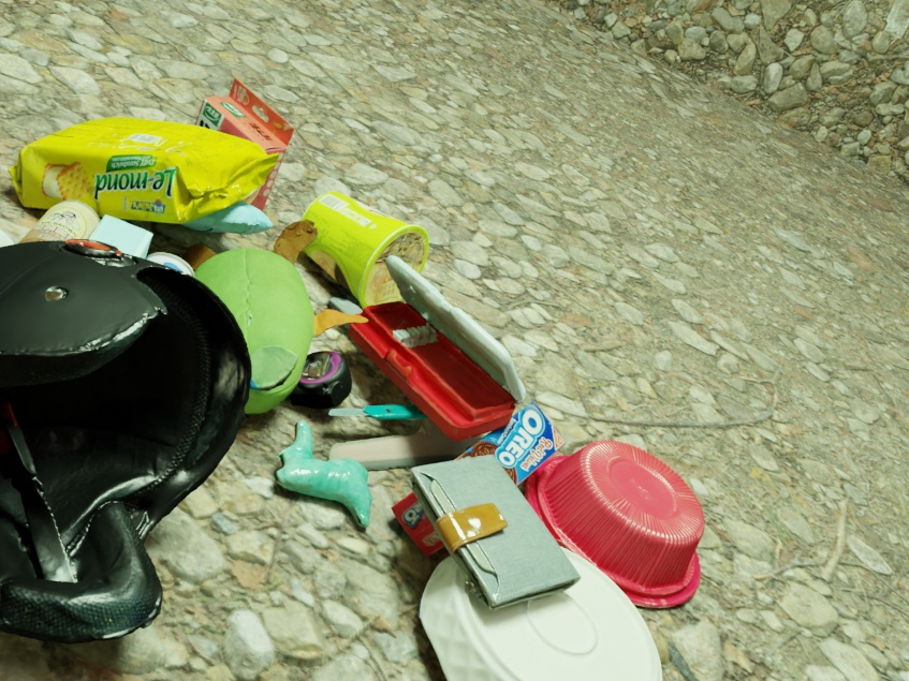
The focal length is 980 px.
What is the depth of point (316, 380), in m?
0.918
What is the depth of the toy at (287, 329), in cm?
93.8
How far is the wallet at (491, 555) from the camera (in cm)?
79.0
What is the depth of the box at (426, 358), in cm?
93.9
